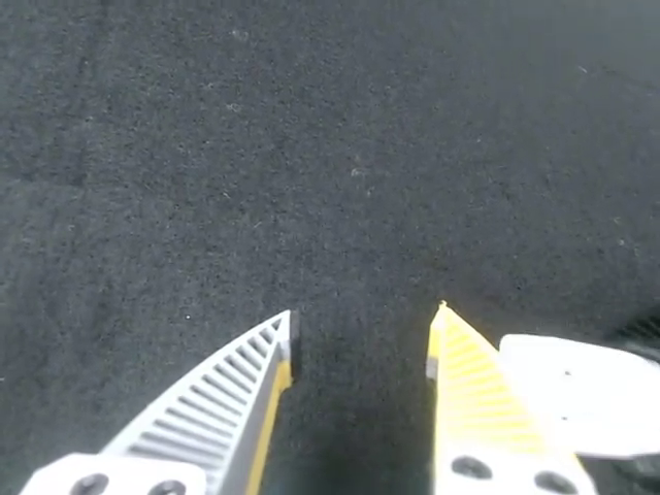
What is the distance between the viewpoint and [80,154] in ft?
0.627

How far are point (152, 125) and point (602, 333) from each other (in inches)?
8.62

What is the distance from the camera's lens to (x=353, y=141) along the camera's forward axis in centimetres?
22.6

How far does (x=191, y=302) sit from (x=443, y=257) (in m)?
0.110

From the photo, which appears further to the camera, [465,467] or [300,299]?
[300,299]

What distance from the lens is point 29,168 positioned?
0.604ft

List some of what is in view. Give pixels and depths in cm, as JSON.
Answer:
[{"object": "black tabletop", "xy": [310, 135], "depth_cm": 22.2}]

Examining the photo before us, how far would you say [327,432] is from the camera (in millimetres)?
165

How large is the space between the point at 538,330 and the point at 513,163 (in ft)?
0.291

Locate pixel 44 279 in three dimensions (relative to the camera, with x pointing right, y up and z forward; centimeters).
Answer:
(-9.7, -1.4, 16.6)

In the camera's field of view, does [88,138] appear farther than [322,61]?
No

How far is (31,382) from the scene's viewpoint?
0.152 metres

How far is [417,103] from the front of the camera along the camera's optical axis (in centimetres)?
24.7

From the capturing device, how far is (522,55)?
286 millimetres

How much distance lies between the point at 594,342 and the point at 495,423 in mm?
146

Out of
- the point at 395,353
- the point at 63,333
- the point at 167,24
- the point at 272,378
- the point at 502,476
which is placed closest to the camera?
the point at 502,476

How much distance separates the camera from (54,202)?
0.590 ft

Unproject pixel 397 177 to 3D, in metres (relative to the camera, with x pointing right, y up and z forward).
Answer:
(0.037, 0.030, 0.222)
